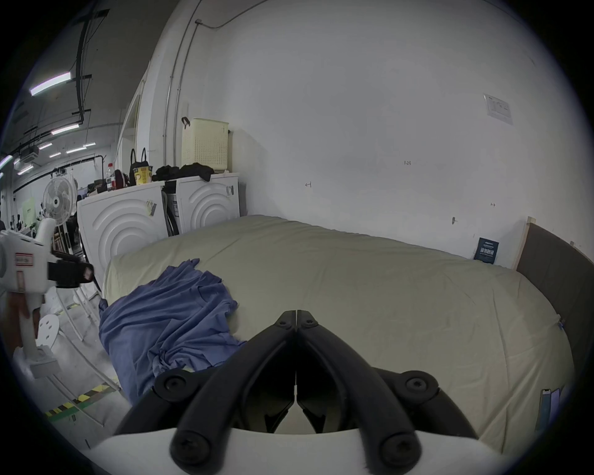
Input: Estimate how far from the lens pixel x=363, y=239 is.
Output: Roughly 92.9cm.
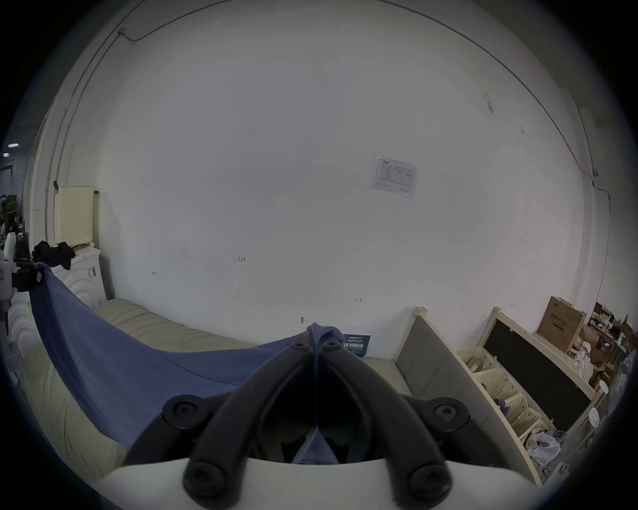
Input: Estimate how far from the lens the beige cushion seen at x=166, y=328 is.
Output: Roughly 81.2cm.
